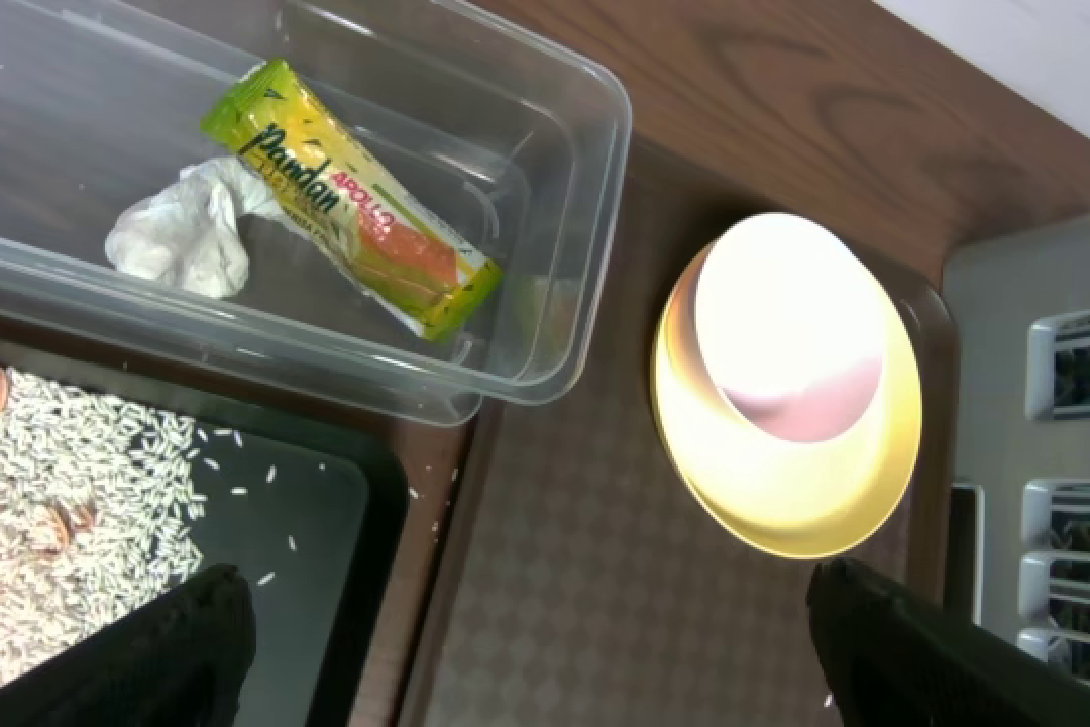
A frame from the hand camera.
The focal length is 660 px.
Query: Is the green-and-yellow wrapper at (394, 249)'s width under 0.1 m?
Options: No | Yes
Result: Yes
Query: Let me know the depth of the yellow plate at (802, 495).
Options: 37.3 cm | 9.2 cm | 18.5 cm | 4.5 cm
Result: 37.3 cm
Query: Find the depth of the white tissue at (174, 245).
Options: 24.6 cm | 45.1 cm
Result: 24.6 cm
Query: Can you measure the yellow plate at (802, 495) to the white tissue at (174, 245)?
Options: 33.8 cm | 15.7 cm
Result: 33.8 cm
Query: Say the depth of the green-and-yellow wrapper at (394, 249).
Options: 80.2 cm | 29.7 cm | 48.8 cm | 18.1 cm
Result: 29.7 cm
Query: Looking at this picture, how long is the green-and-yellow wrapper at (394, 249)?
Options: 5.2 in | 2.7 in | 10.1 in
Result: 5.2 in
